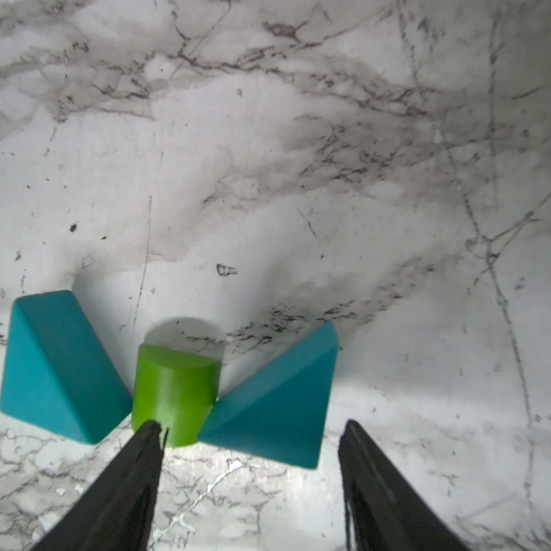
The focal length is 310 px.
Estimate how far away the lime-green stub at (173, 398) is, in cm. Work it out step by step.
Physical size ≈ 3.1 cm
Edges: (134, 390), (212, 407)
Size in pixels = √((212 − 134)² + (407 − 390)²) = 80 px
Depth = focal length × physical size / size in pixels = 310 × 3.1 / 80 = 12.0 cm
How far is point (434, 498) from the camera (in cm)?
12.0
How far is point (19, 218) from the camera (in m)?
0.145
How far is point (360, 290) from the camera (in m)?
0.121
